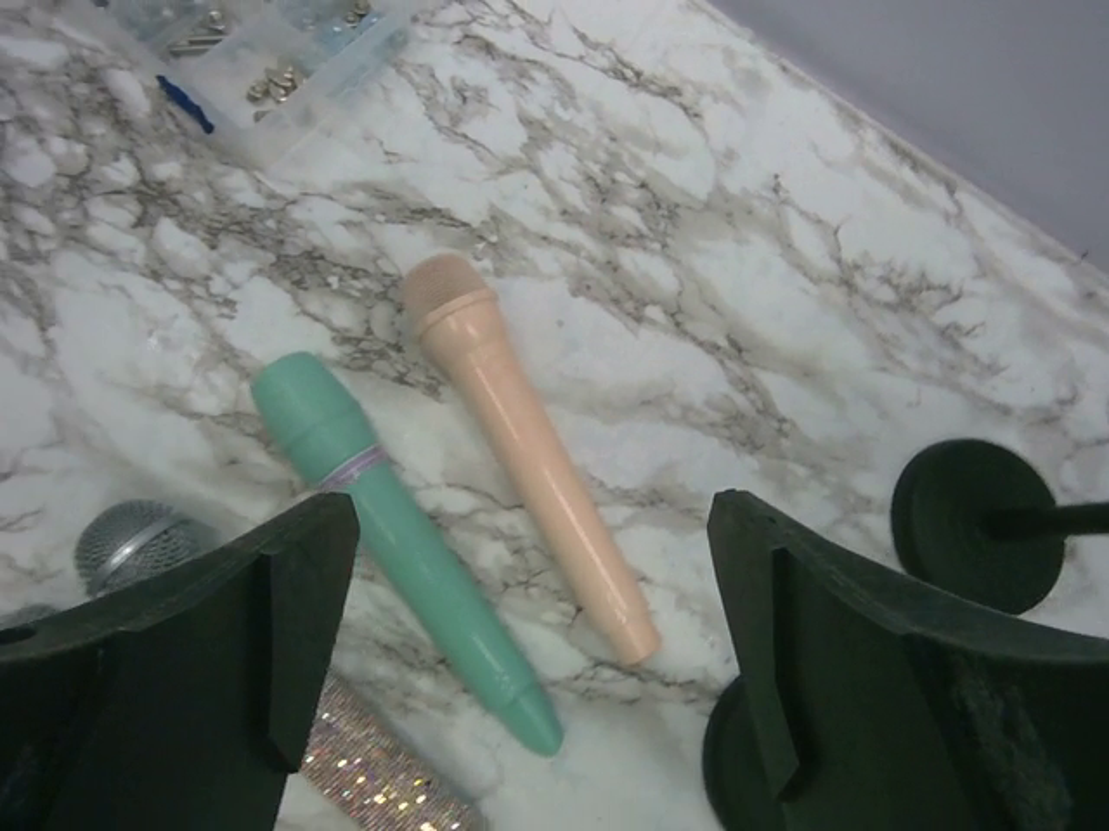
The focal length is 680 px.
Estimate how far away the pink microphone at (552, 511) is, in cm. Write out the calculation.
Real size ≈ 23.2 cm
Endpoints: (429, 261), (626, 662)
Size in pixels = √((626 - 429)² + (662 - 261)²) = 447 px
Distance from the camera = focal length × real size / size in pixels = 680 × 23.2 / 447 = 35.3 cm
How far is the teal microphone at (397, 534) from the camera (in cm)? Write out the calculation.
Real size ≈ 23.4 cm
Endpoints: (273, 364), (557, 751)
Size in pixels = √((557 - 273)² + (751 - 364)²) = 480 px
Distance from the camera = focal length × real size / size in pixels = 680 × 23.4 / 480 = 33.1 cm
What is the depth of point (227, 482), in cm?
35.1
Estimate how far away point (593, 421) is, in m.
0.391
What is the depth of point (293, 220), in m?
0.385
